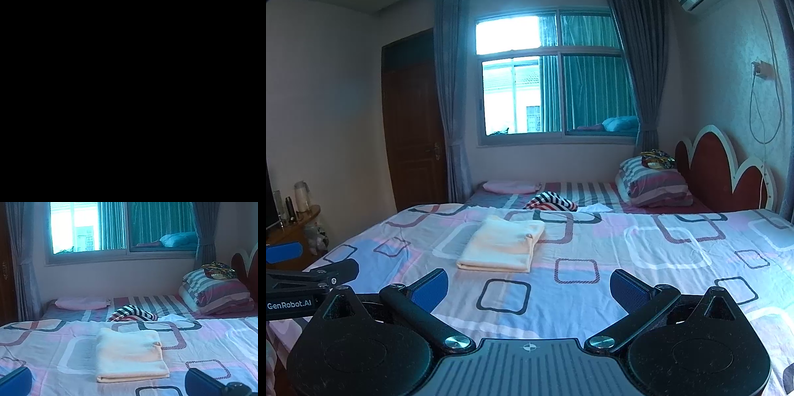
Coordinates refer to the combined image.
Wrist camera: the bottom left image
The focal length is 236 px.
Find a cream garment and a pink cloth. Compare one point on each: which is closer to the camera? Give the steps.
Cream garment: pixel (130, 356), depth ≈ 63.4 cm
Pink cloth: pixel (81, 303), depth ≈ 217.5 cm
Comparison: 63.4 < 217.5
Closer to the camera: cream garment
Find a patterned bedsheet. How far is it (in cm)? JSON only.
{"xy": [247, 370], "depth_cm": 54.7}
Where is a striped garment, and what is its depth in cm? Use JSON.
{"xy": [135, 314], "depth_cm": 141.5}
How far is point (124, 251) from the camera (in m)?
2.37
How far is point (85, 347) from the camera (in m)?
0.76
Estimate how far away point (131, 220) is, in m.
2.34
